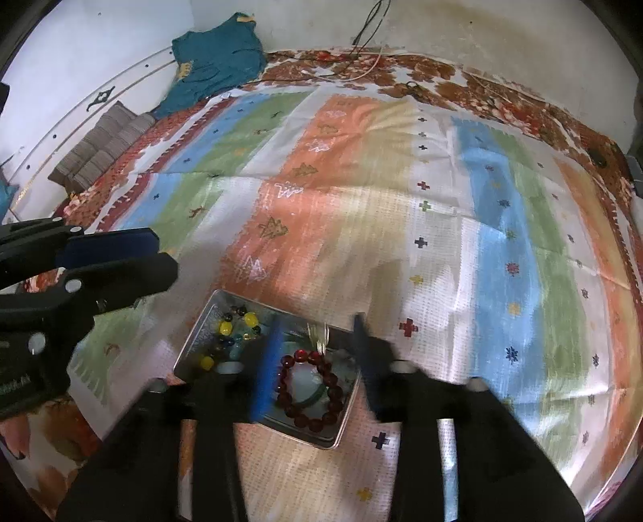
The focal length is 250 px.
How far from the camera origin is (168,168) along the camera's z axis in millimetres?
431

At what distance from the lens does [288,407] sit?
0.192 m

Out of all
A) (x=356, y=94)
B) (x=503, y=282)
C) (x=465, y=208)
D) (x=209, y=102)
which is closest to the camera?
(x=503, y=282)

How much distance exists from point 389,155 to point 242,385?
409mm

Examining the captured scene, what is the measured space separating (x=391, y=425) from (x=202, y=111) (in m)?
0.832

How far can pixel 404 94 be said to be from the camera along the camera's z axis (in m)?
0.545

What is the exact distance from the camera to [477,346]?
0.217m

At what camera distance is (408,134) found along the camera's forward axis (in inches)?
16.55

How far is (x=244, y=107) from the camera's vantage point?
21.62 inches

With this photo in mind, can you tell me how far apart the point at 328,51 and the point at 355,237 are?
891 millimetres

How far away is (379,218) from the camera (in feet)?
1.035

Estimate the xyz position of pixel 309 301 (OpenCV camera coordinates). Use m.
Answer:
(-0.012, 0.042, 0.265)

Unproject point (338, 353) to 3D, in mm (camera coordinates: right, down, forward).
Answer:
(17, 85, 219)

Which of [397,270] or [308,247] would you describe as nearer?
[397,270]

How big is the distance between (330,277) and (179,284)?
18.9 centimetres

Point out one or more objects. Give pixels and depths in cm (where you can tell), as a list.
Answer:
- brown striped cushion [98,144]
- green band [312,398]
- striped cloth [362,209]: 32.5 cm
- shallow metal tin [201,333]: 19.3 cm

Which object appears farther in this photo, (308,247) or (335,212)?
(335,212)

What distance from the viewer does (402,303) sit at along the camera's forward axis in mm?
249
